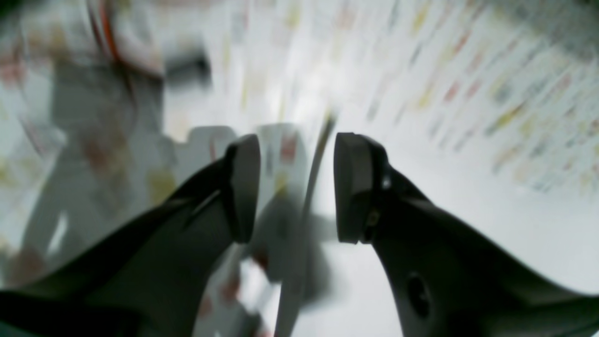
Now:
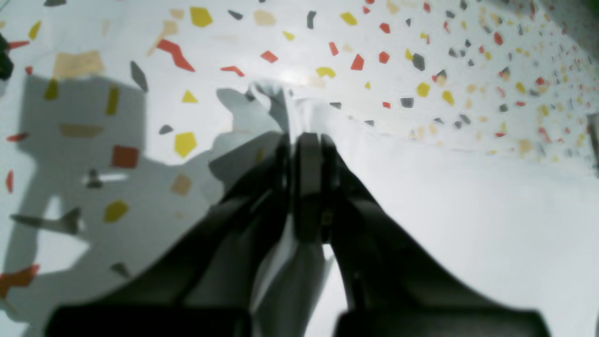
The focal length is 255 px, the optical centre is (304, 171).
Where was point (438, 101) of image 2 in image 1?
[517, 132]
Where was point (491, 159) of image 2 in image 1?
[560, 190]
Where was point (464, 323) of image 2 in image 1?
on the gripper
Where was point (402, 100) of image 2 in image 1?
[487, 128]
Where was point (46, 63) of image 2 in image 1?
[233, 73]
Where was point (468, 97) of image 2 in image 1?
[544, 130]
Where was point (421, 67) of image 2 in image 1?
[505, 100]
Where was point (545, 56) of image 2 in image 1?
out of view
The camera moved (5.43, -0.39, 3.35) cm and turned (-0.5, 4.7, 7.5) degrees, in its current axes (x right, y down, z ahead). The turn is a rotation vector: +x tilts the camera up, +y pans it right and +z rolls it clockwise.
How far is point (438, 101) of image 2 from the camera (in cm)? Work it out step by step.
Match in image 1: (517, 132)
Lens distortion: small
With the camera's turn undone = (517, 132) rotated by (0.5, -4.7, -7.5) degrees = (478, 108)
Parallax in x = 478 - 438 = 40 px
Pixels from centre = 478 - 304 = 174 px
Depth = (focal length * move right - pixels from centre * move ahead) / parallax = (255 * 5.43 - 174 * 3.35) / 40 = (1384.65 - 582.9) / 40 = 801.75 / 40 = 20.0 cm
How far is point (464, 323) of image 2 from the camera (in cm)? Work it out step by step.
Match in image 1: it moves with the camera, so can't triangulate
Depth: about 3.8 cm
